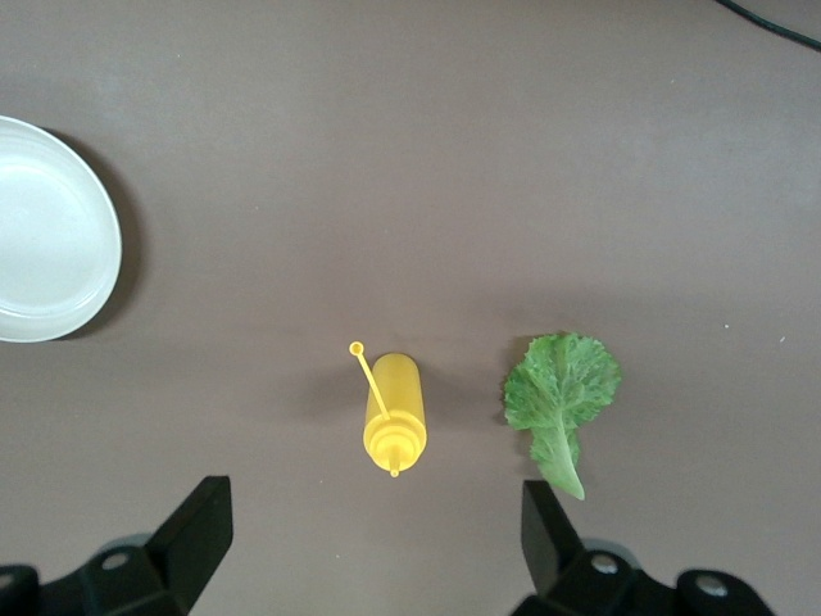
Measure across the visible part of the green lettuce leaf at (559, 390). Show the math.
True size ≈ 14.0 cm
Edge pixels: (537, 464), (577, 335)
Size in pixels = √((577 − 537)² + (464 − 335)²) = 135 px
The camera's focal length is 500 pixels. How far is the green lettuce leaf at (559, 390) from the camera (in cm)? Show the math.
Distance from the camera = focal length × true size / size in pixels = 500 × 14.0 / 135 = 51.9 cm
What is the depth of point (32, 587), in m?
0.104
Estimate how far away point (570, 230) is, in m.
0.478
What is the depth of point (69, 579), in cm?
10.4
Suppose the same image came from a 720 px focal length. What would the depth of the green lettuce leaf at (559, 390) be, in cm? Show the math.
Distance from the camera = focal length × true size / size in pixels = 720 × 14.0 / 135 = 74.7 cm
